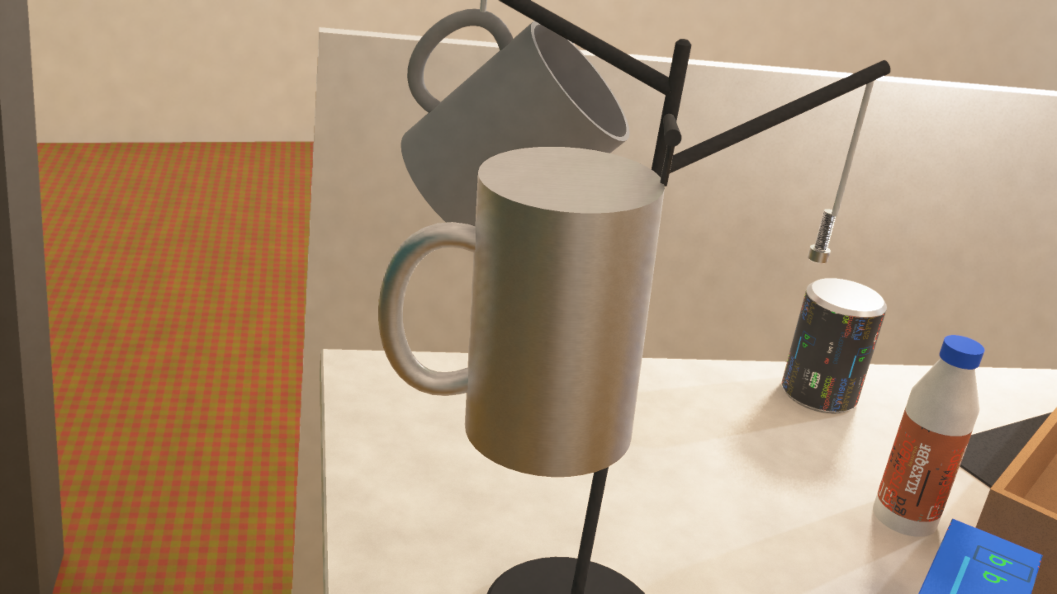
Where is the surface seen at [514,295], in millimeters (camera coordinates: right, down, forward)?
(-5, 0, 413)

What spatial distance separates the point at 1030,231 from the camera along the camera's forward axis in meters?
1.450

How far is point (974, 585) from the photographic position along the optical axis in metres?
0.735

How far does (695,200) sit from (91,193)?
2272 millimetres

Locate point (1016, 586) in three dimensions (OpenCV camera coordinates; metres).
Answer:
(0.320, 0.190, 0.739)

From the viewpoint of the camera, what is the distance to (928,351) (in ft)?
4.960

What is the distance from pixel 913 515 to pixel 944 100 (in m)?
0.634

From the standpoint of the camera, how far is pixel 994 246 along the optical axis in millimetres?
1451

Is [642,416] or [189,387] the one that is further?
[189,387]

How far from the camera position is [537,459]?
0.439m

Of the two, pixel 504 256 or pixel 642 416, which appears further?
pixel 642 416

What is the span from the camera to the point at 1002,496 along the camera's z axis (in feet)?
2.734

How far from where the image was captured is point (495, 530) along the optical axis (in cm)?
84.2

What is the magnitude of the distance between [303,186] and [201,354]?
3.375 ft

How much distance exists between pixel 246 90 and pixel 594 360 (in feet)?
10.965

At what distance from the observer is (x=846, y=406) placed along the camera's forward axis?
1.059 m

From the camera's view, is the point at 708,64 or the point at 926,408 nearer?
the point at 926,408

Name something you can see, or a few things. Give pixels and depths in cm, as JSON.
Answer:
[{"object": "mug", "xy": [544, 307], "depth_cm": 41.0}, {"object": "can", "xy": [833, 345], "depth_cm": 102.7}]
